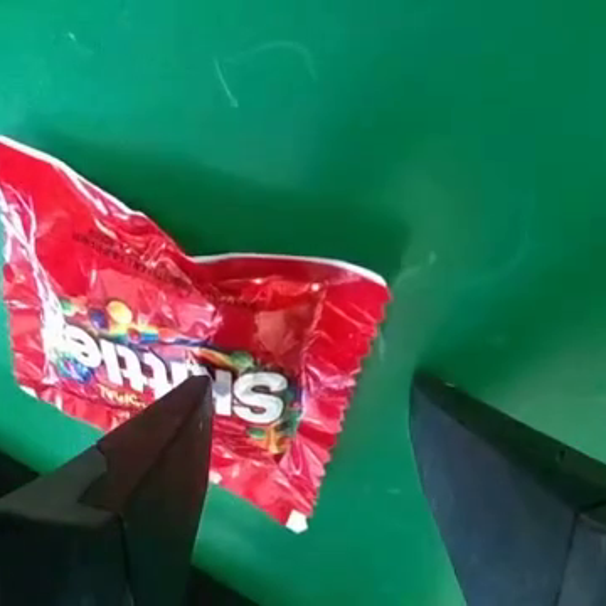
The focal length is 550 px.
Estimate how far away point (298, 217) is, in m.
0.092
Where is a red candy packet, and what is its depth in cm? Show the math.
Position in the image: (137, 313)
Edges: (4, 281), (348, 406)
Apparent span = √((348 - 4)² + (406 - 281)²) = 366 px
True span ≈ 7.7 cm
Depth = focal length · true span / apparent span = 550 · 7.7 / 366 = 11.6 cm
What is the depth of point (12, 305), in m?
0.120
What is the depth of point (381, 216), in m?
0.086
